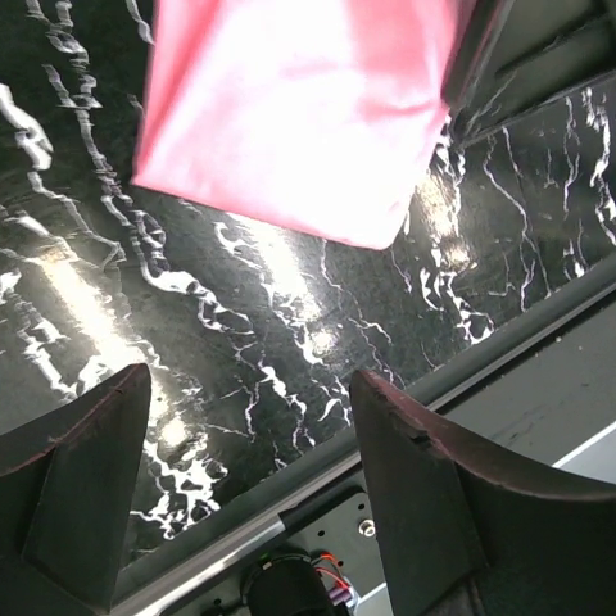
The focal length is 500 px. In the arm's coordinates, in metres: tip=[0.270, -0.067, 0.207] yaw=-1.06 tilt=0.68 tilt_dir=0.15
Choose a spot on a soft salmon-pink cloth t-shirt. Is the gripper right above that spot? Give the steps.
Soft salmon-pink cloth t-shirt: pixel (297, 112)
Spot straight below the gripper: (174, 273)
Gap right in the picture ≈ 0.077 m
Gap up in the picture ≈ 0.102 m
Picture right, in the arm's axes = (cos(yaw), sin(yaw)) = (cos(-1.06), sin(-1.06)) = (0.489, -0.872)
Picture up, in the arm's axes = (-sin(yaw), cos(yaw)) = (0.872, 0.489)
Move = gap right · picture right + gap up · picture up = 0.077 · (0.489, -0.872) + 0.102 · (0.872, 0.489) = (0.127, -0.017) m
New position = tip + move = (0.270, -0.067) + (0.127, -0.017) = (0.397, -0.084) m
Length of the move = √(0.127² + (-0.017)²) = 0.128 m
Lined up (within 0.02 m)? 0.128 ≥ 0.02, so no
